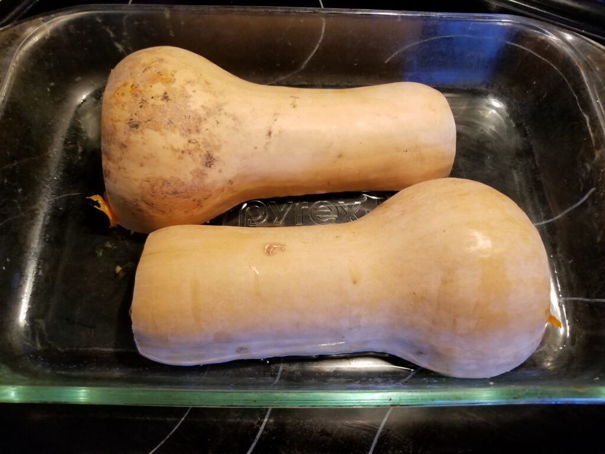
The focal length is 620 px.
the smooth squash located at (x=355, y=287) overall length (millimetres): 220
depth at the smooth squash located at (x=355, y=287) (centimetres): 33.0
